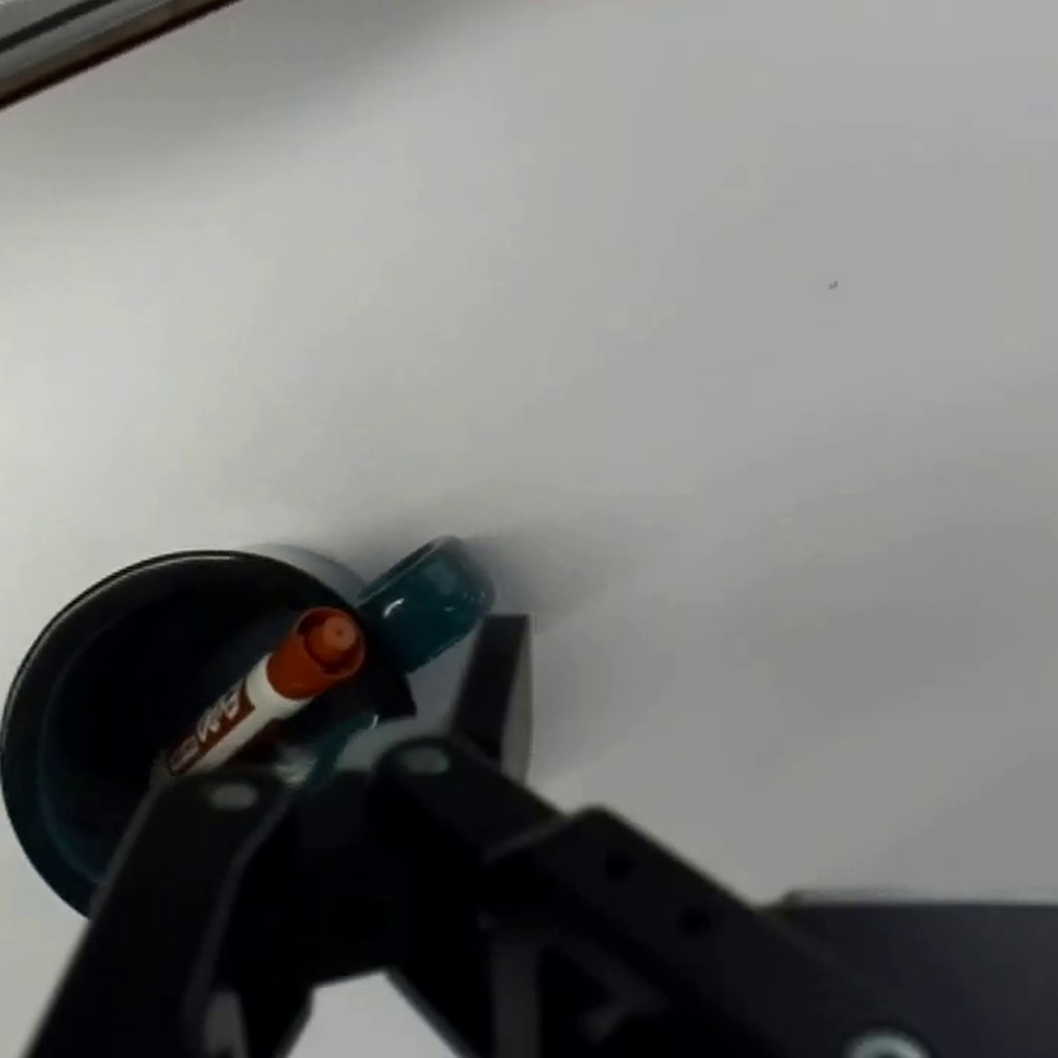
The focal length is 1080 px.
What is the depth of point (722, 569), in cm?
39.9
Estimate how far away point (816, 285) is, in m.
0.398
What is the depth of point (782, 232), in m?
0.394
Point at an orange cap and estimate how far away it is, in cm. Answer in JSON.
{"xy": [315, 659], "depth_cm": 26.5}
